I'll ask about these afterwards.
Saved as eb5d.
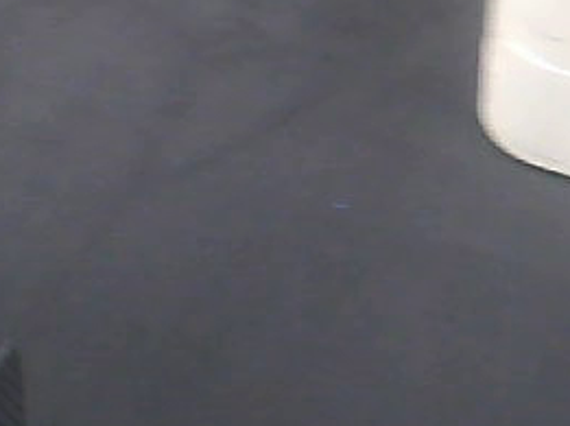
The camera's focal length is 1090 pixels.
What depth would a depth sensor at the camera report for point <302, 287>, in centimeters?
42.0
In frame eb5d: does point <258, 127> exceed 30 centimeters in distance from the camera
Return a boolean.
true
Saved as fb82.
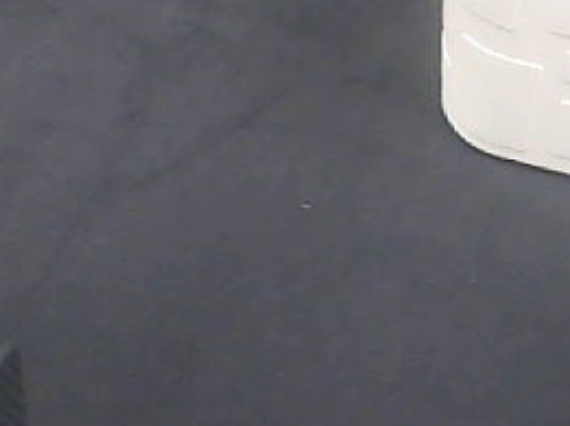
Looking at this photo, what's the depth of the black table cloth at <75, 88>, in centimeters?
47.9
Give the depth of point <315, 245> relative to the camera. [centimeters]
43.0
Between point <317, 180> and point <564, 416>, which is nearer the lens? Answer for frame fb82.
point <564, 416>
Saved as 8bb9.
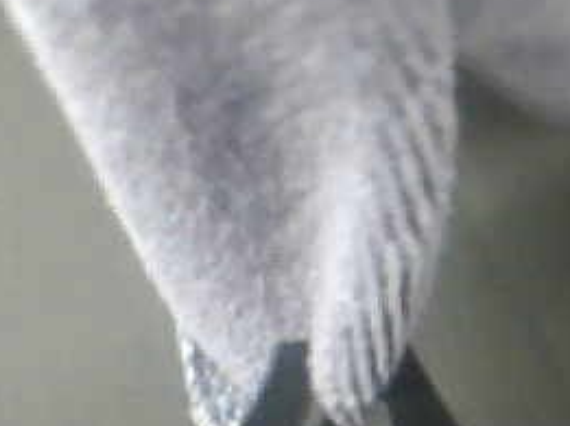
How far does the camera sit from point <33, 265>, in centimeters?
25.9
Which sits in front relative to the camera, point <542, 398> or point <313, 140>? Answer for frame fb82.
point <542, 398>
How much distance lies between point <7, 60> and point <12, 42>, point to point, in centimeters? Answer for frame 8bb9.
0.5
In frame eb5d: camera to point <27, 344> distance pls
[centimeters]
40.6
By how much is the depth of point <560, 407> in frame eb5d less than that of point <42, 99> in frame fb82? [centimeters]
8.4
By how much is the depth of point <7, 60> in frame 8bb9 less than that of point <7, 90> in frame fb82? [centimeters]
20.4
